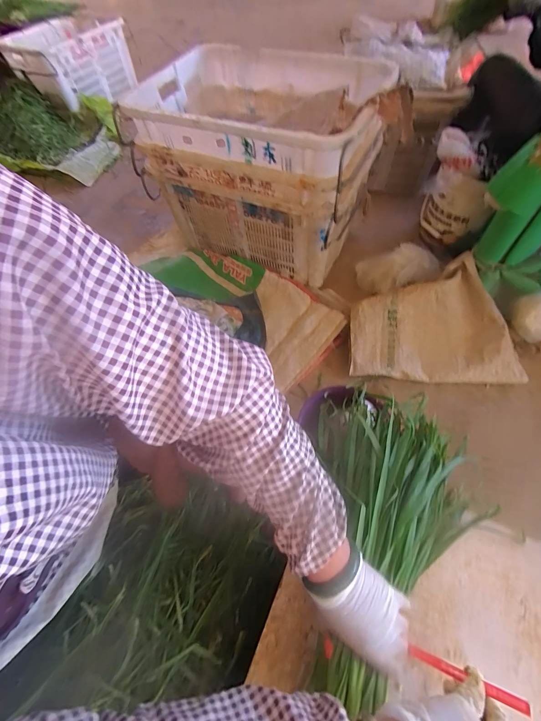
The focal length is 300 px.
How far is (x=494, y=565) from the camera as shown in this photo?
433mm

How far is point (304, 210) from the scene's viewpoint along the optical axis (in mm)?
819

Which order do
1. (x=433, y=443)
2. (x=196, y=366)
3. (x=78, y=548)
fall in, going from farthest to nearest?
1. (x=433, y=443)
2. (x=78, y=548)
3. (x=196, y=366)

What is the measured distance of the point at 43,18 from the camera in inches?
65.93

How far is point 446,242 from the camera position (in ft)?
3.92

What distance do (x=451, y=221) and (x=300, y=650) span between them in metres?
1.32

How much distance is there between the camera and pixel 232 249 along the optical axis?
3.603ft

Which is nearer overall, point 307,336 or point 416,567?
point 416,567

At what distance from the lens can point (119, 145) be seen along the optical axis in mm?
1611

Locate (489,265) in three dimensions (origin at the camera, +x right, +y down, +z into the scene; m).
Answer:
(0.738, -0.320, 1.025)

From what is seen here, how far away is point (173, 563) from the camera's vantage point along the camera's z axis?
499mm

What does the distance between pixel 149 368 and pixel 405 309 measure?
0.92 m

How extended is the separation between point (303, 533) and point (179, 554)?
30.8 cm

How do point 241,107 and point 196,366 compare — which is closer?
point 196,366

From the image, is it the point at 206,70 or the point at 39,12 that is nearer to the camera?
the point at 206,70

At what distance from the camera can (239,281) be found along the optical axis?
1.14m

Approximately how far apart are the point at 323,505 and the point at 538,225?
40.49 inches

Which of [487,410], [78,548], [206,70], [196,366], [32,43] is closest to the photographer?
[196,366]

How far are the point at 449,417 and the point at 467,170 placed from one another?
779mm

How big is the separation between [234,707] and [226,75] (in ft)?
4.73

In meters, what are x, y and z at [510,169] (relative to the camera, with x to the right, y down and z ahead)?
(0.646, -0.515, 0.817)

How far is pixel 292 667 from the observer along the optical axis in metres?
0.39

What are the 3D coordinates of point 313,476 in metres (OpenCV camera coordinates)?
(0.045, 0.124, 0.323)
